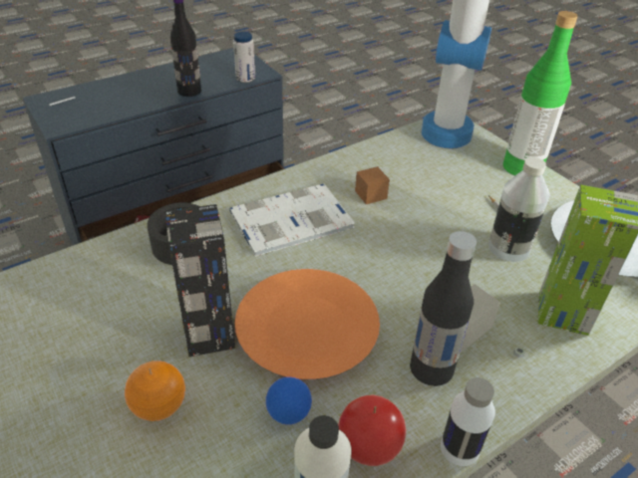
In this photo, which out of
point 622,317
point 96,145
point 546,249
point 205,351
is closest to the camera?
point 205,351

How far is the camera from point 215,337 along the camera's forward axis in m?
0.818

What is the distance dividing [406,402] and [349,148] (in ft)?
1.948

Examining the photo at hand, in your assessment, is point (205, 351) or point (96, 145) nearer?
point (205, 351)

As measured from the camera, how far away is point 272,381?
0.806 meters

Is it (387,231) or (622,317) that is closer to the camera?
(622,317)

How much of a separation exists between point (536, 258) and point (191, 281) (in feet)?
1.876

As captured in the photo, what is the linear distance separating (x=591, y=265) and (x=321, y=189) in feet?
1.584

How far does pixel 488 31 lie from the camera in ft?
3.622

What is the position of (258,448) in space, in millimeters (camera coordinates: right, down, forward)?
(-72, 251, 733)

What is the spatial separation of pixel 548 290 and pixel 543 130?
1.195 ft

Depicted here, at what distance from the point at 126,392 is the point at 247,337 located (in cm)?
17.9

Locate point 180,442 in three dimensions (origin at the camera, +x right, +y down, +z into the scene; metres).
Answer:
(-0.166, 0.245, 0.737)

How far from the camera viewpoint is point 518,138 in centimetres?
112.9

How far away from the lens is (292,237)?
1.007 metres

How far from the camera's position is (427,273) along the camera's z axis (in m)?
0.967

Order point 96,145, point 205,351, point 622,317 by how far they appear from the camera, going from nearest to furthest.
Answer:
point 205,351
point 622,317
point 96,145

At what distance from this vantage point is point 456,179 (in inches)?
45.66

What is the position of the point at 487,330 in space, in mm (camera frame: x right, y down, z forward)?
(243, 131, 879)

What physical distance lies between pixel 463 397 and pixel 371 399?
0.104 meters

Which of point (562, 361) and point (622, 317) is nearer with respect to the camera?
point (562, 361)

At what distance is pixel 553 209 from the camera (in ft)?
3.604

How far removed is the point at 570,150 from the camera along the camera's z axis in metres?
2.741
